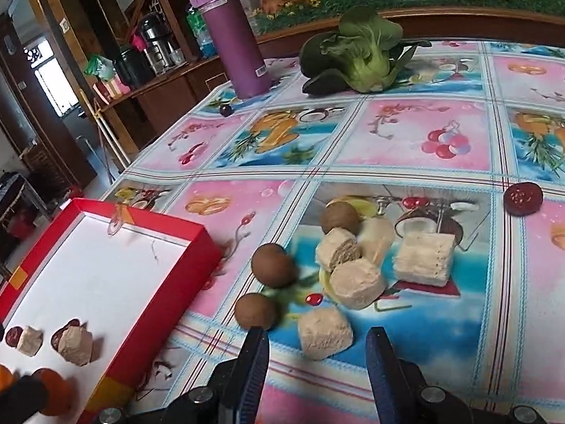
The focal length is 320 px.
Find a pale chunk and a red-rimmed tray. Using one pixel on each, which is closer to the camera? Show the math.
Pale chunk: at (324, 330), depth: about 13.8 cm
Red-rimmed tray: at (128, 284), depth: about 21.6 cm
Comparison: 13.8 < 21.6
Closer: pale chunk
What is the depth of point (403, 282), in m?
0.160
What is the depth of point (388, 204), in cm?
20.0
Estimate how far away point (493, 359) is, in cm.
12.0
